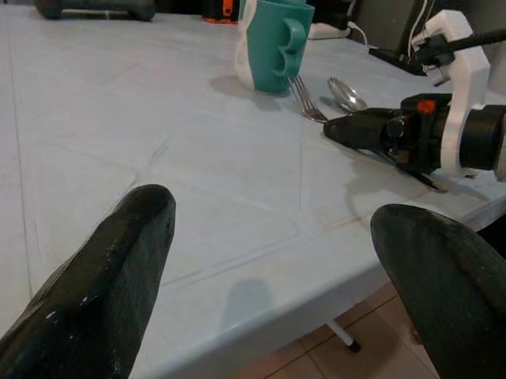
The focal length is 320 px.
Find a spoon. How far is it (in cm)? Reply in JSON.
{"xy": [346, 98], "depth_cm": 36.4}
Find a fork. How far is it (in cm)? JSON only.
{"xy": [310, 110], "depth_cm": 34.9}
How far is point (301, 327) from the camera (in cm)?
17.7
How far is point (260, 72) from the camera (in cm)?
35.1
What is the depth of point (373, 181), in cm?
25.7
